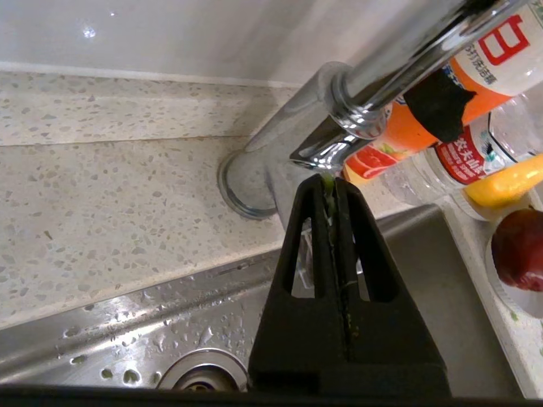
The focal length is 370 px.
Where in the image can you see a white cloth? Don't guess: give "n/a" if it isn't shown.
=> n/a
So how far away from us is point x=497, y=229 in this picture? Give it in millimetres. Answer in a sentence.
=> I'd estimate 385 mm.
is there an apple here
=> Yes
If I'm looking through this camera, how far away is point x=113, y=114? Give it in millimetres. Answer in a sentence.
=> It's 186 mm away.
